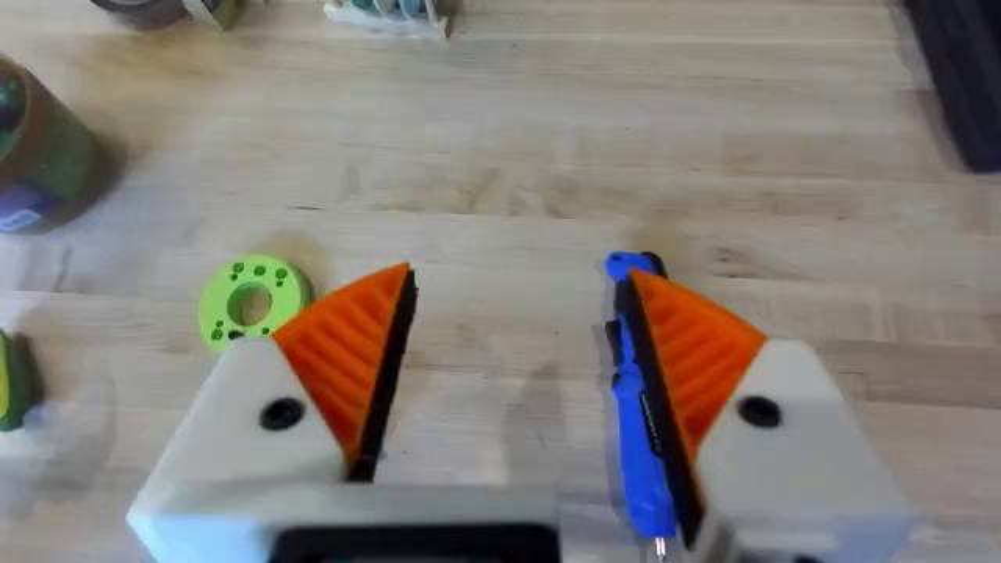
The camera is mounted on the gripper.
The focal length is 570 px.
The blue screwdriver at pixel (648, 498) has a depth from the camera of 0.378m.
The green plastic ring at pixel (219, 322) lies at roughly 0.465m from the camera.
